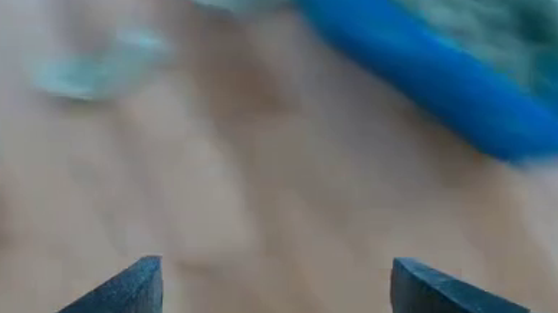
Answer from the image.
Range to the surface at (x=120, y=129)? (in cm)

21.8 centimeters

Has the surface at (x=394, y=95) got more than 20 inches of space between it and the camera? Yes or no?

No

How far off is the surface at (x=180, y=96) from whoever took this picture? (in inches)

8.9 inches

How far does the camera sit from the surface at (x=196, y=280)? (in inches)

7.9 inches

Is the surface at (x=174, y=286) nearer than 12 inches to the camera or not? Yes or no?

Yes

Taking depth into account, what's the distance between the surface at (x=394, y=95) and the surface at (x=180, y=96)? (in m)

0.106 meters

